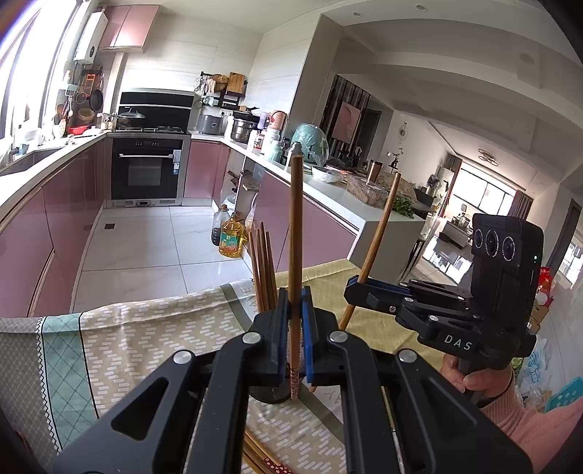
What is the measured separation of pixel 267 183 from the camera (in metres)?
1.356

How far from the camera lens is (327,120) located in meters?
3.249

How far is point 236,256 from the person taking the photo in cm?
174.7

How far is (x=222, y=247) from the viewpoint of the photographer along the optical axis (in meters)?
1.698

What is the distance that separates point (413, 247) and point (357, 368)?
1290mm

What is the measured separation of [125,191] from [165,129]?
74.9 centimetres

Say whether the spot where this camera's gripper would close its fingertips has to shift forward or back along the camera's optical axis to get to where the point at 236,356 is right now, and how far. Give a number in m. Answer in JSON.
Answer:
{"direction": "back", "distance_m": 0.062}

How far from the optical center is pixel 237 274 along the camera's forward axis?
1586 mm

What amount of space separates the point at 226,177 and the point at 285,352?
2155 mm

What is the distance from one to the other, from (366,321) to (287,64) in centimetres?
212.3

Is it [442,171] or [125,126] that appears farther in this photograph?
[442,171]

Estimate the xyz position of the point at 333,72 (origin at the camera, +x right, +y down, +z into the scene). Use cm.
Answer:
(63.1, -257.8, 279.5)

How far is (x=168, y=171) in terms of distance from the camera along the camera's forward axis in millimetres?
1951

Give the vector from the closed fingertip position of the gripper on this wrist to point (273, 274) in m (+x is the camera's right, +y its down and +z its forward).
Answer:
(-0.024, 0.011, 0.135)

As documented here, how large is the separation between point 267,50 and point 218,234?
7.007ft

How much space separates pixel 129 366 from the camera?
0.206 m

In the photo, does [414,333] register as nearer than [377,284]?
No

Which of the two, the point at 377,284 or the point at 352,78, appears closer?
the point at 377,284

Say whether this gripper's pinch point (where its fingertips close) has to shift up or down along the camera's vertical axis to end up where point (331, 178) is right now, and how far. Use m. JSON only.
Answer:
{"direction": "up", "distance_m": 0.344}

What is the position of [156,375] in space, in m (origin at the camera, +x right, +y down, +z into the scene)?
(-0.045, 0.046, 0.053)

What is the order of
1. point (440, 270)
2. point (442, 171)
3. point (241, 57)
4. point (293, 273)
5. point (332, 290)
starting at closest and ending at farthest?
1. point (293, 273)
2. point (332, 290)
3. point (241, 57)
4. point (440, 270)
5. point (442, 171)

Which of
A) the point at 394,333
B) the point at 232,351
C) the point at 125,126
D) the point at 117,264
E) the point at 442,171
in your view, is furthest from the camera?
the point at 442,171

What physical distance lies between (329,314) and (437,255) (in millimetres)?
4813

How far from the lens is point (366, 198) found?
1.006 metres

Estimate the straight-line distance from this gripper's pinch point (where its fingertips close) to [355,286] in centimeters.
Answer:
5.6

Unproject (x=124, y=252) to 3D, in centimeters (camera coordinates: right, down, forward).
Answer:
(-127.4, 11.8, 134.0)

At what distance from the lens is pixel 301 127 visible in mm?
1637
